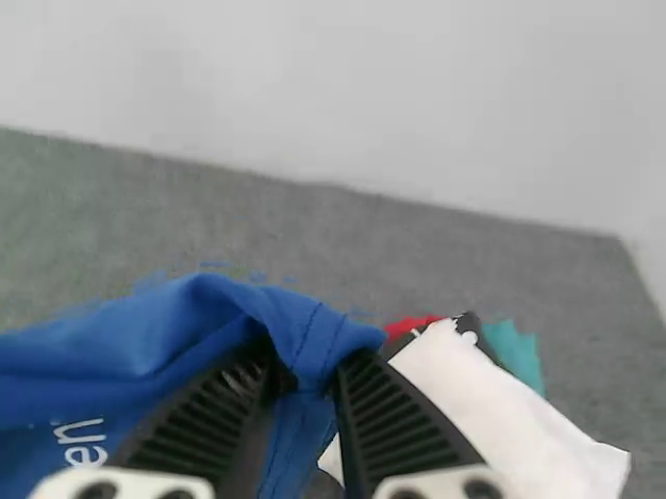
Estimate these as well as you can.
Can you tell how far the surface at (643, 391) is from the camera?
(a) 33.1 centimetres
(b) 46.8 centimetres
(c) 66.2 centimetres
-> (b)
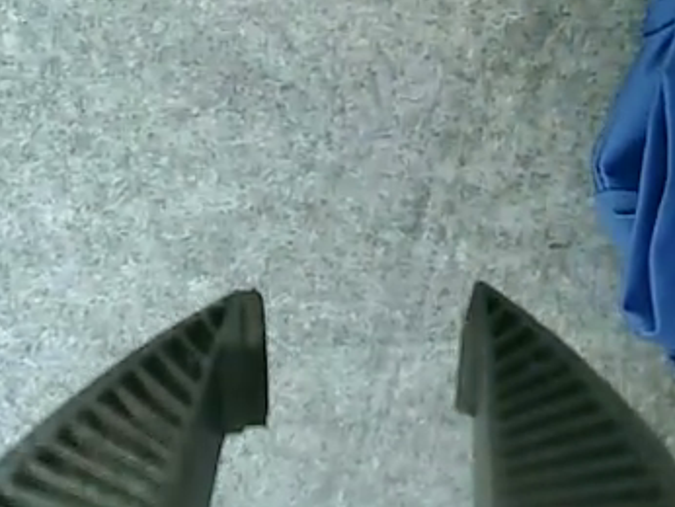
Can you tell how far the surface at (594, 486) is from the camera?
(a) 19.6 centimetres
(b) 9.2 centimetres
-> (b)
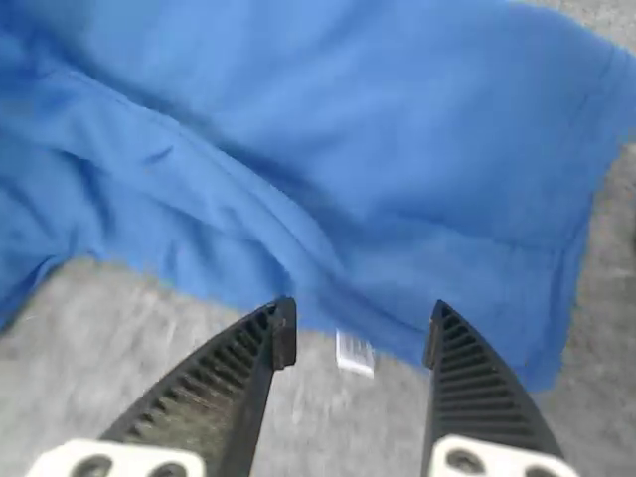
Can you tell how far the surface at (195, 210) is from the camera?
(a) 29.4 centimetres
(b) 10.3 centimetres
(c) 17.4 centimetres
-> (c)
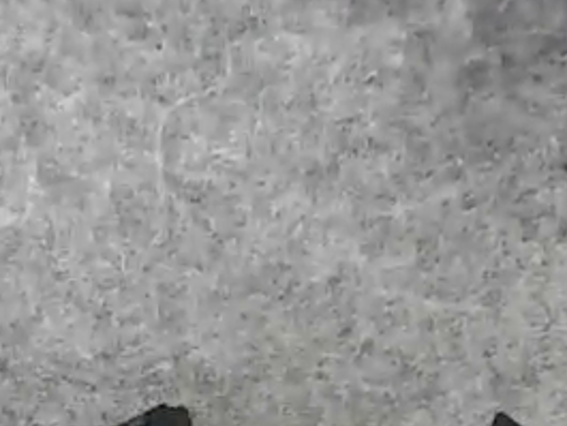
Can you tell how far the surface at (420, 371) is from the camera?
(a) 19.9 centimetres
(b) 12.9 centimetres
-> (a)
